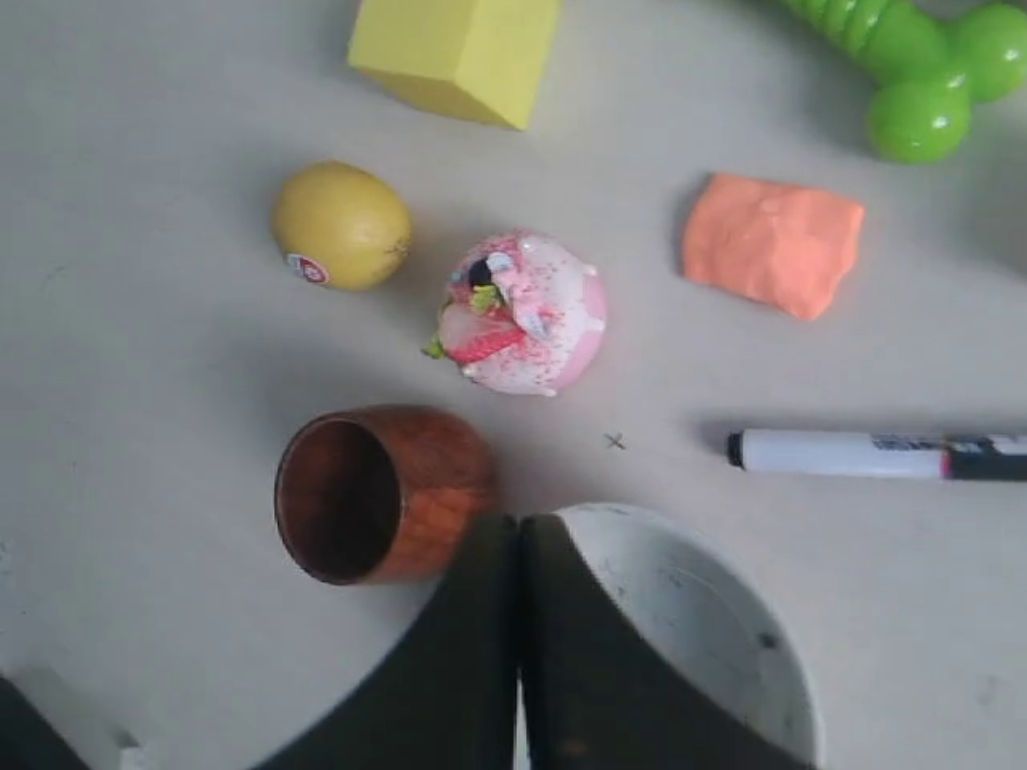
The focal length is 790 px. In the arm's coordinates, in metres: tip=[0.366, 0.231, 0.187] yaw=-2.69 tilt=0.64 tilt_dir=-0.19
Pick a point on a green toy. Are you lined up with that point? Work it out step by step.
Green toy: pixel (933, 64)
Spot straight below the gripper: (776, 454)
Gap right in the picture ~ 0.048 m
Gap up in the picture ~ 0.133 m
Picture right, in the arm's axes = (cos(yaw), sin(yaw)) = (cos(-2.69), sin(-2.69)) = (-0.900, -0.436)
Picture up, in the arm's axes = (-sin(yaw), cos(yaw)) = (0.436, -0.900)
Move = gap right * picture right + gap up * picture up = 0.048 * (-0.900, -0.436) + 0.133 * (0.436, -0.900) = (0.015, -0.141) m
Goal = tip + move = (0.366, 0.231) + (0.015, -0.141) = (0.381, 0.090) m
Length of the move = sqrt(0.015**2 + (-0.141)**2) = 0.142 m
Lined up (within 0.02 m)? 0.142 >= 0.02, so no
